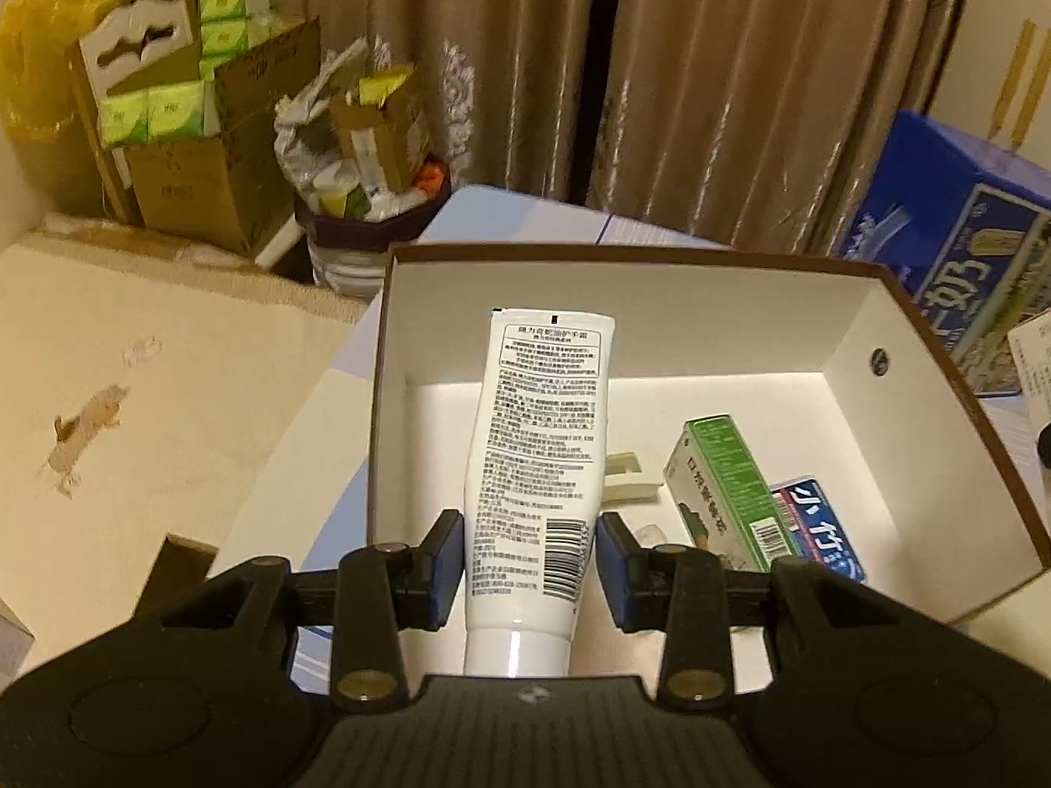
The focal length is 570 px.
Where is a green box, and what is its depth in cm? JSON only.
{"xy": [729, 490], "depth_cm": 28.5}
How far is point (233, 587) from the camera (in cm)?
8.3
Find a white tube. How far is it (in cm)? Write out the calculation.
Location: (540, 452)
Opposite edges: (465, 489), (600, 498)
Apparent span = sqrt((600 - 465)^2 + (498 - 489)^2) = 135 px
Physical span: about 3.9 cm
Depth = focal length * physical span / apparent span = 570 * 3.9 / 135 = 16.5 cm
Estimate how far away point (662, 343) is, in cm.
38.0
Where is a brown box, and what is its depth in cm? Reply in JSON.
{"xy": [948, 392], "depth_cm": 29.1}
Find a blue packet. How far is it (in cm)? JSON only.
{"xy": [819, 543], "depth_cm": 29.3}
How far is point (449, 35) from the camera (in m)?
1.28
